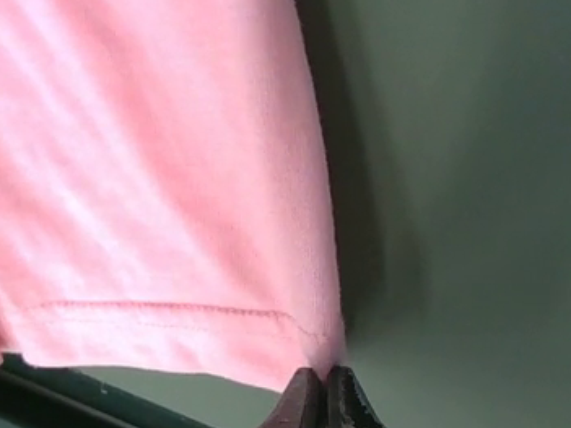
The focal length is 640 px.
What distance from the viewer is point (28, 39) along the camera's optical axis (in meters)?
0.153

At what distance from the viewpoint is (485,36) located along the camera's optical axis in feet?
0.385

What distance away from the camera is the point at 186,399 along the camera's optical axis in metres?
0.197

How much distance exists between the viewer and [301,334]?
0.147 meters

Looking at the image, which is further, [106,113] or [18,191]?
[18,191]

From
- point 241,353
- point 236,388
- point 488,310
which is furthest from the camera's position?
point 236,388

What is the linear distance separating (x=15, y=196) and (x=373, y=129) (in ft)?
0.330

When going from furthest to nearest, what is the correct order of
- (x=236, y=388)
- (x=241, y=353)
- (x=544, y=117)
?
(x=236, y=388) > (x=241, y=353) > (x=544, y=117)

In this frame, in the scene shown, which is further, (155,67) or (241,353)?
(241,353)

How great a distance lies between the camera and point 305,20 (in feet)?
0.432

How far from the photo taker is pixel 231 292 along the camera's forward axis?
0.155m

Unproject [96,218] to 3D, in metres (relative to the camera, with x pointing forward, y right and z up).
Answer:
(0.166, -0.047, -0.002)

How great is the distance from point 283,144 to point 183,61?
1.09 inches

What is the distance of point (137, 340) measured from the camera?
178mm

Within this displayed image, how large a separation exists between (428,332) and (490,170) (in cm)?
4.3

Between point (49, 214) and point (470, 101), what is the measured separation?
112 millimetres

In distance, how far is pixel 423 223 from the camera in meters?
0.137

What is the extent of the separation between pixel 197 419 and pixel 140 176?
8.7cm

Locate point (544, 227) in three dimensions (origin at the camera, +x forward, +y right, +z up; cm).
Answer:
(12.6, 5.2, -0.3)

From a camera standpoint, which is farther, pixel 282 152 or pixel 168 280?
pixel 168 280

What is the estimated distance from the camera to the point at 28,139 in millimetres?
167

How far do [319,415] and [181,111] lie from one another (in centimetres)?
7.1

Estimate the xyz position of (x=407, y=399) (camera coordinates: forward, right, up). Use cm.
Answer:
(15.9, 3.1, -4.8)
